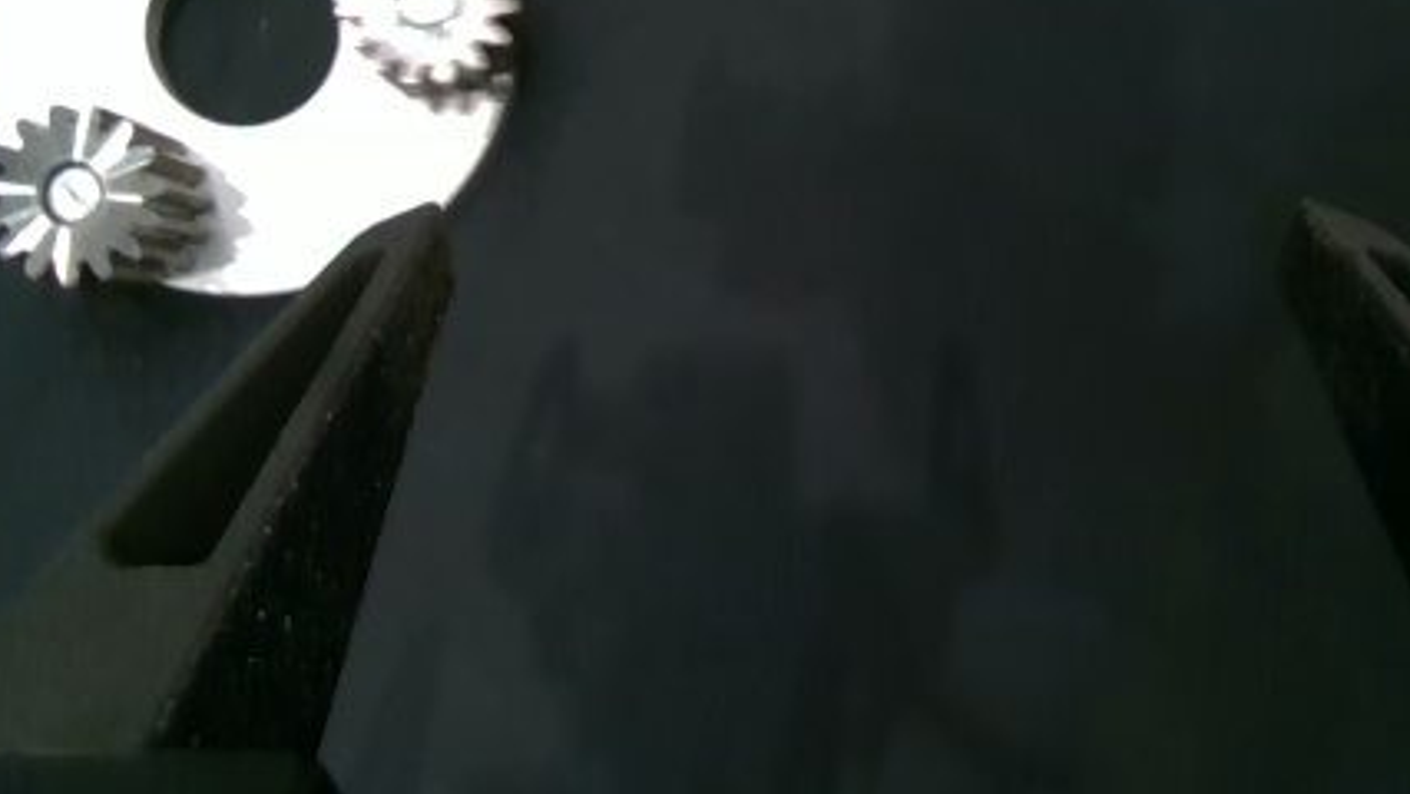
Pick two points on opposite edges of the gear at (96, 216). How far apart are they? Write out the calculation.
Real size ≈ 4.0 cm
Endpoints: (87, 111), (102, 279)
Size in pixels = √((102 - 87)² + (279 - 111)²) = 169 px
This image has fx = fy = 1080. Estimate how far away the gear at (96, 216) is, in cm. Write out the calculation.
Depth = focal length × real size / size in pixels = 1080 × 4.0 / 169 = 25.6 cm
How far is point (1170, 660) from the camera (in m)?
0.29
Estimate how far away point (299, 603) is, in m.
0.09
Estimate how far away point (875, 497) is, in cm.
28.9
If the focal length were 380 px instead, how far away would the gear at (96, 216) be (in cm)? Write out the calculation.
Depth = focal length × real size / size in pixels = 380 × 4.0 / 169 = 9.0 cm
